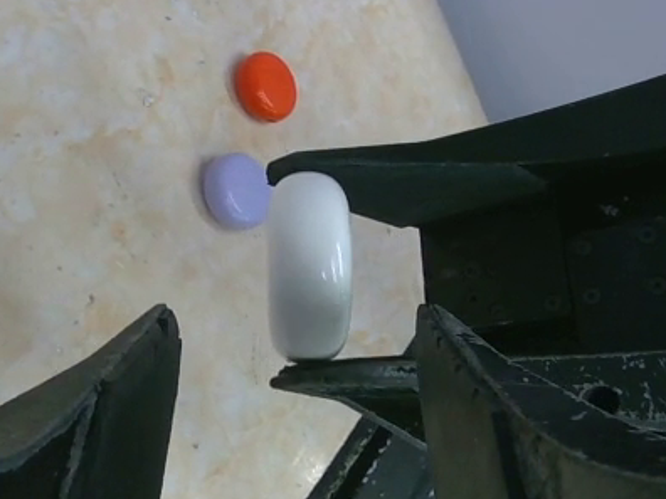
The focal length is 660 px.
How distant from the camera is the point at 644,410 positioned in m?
0.16

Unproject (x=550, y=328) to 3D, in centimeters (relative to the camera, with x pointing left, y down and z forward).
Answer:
(-6.8, 2.5, 21.0)

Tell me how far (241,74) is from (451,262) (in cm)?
26.4

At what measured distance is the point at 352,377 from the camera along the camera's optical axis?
0.525 feet

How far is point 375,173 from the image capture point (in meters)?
0.18

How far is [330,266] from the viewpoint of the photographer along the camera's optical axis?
15.2cm

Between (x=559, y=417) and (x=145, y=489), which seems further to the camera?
(x=145, y=489)

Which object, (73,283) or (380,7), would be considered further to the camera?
(380,7)

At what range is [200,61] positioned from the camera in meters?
0.42

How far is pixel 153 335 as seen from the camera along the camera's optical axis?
121mm

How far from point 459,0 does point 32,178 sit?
1.959 ft

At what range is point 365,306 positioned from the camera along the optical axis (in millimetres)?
513

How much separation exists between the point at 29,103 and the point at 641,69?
25.05 inches

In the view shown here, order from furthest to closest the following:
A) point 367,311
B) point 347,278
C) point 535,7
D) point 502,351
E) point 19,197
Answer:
point 535,7, point 367,311, point 19,197, point 502,351, point 347,278

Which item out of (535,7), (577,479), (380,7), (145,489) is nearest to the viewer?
(577,479)

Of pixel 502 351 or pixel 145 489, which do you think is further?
pixel 502 351

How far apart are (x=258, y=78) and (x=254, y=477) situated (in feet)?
0.84

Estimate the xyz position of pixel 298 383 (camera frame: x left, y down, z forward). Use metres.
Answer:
(0.009, 0.033, 0.161)

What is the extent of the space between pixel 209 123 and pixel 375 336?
0.21m

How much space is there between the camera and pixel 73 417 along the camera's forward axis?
0.08 meters

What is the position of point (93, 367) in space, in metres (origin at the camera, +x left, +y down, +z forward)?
(0.039, 0.019, 0.104)

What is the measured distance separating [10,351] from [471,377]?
0.26m

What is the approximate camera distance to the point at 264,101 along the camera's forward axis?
1.446 feet
